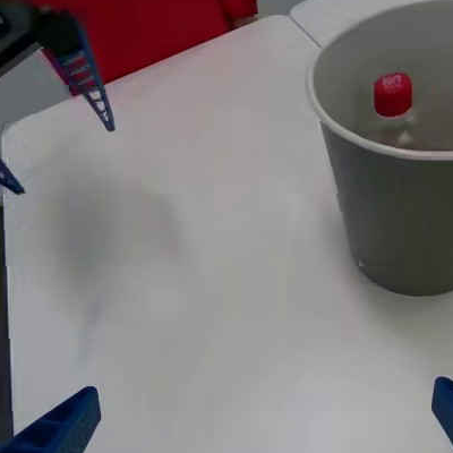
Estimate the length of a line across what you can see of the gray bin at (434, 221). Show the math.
Real size ≈ 28.6 cm
Edge pixels: (424, 1), (424, 296)
Apparent size = 296 − 1 = 295 px
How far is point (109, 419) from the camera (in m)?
0.472
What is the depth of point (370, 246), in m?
0.441
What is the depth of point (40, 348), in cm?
53.2
